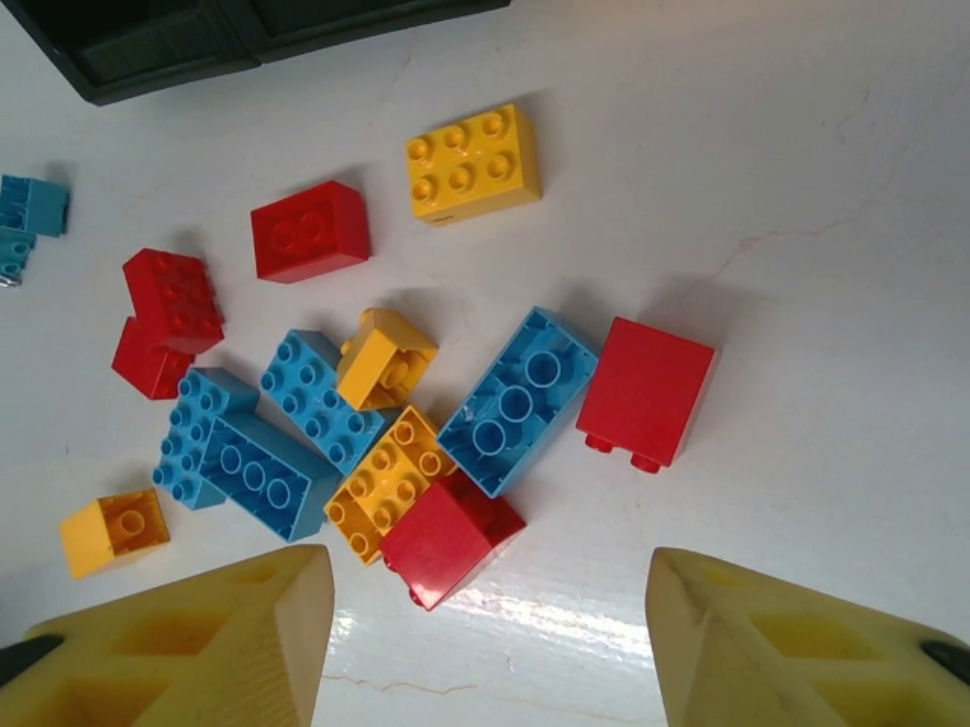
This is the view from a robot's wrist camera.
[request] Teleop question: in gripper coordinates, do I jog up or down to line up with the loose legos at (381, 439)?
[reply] down
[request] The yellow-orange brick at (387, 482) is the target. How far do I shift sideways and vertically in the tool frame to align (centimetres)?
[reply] 4.0 cm to the left and 7.7 cm down
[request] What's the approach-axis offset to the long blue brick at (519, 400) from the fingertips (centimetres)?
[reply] around 11.7 cm
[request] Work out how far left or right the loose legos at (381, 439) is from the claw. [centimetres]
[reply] 4.3 cm to the left
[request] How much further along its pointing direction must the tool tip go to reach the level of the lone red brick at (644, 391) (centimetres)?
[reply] around 9.0 cm
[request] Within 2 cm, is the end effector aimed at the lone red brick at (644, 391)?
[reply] no
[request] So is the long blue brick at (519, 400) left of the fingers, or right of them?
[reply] right
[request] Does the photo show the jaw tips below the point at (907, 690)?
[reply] no
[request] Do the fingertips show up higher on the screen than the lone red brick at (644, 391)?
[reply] no
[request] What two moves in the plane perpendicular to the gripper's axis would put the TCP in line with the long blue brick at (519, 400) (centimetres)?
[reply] 1.1 cm to the right and 3.6 cm down
